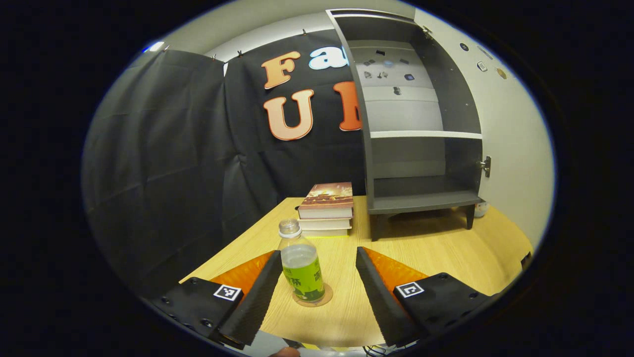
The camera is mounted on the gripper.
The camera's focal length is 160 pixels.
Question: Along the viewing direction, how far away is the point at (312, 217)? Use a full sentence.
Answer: In camera coordinates, the point at (312, 217) has a depth of 48.9 centimeters.

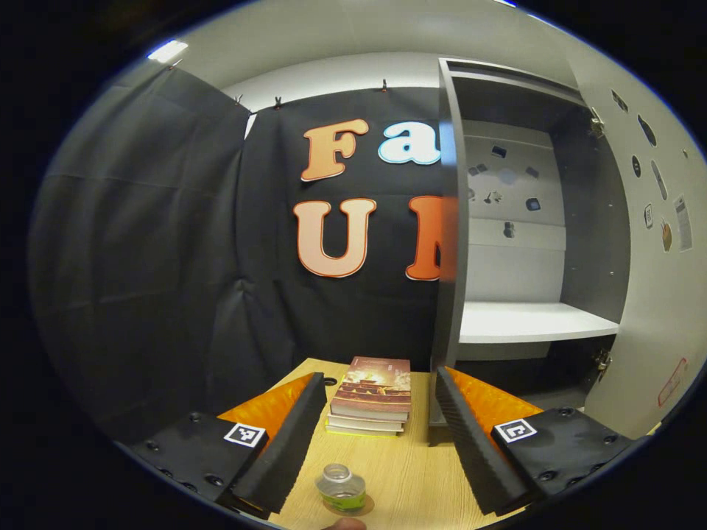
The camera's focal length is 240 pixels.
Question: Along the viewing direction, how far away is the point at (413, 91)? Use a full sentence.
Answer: In camera coordinates, the point at (413, 91) has a depth of 74.4 centimeters.

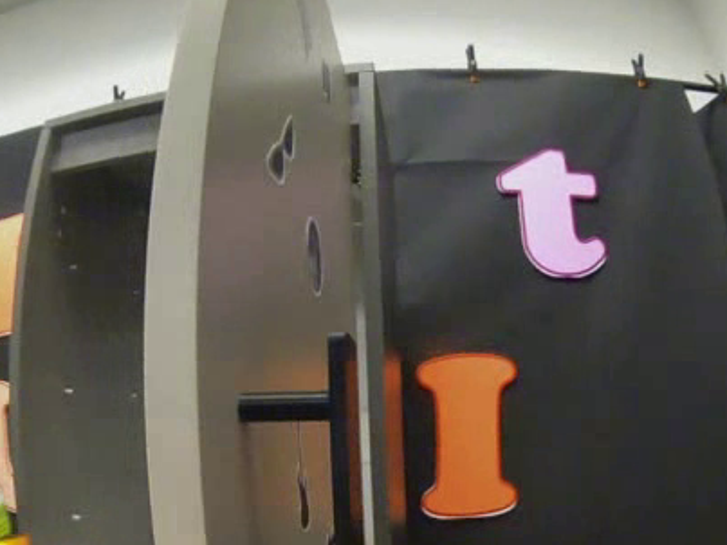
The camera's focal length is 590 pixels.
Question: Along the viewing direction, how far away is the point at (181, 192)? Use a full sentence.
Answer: In camera coordinates, the point at (181, 192) has a depth of 16.8 centimeters.

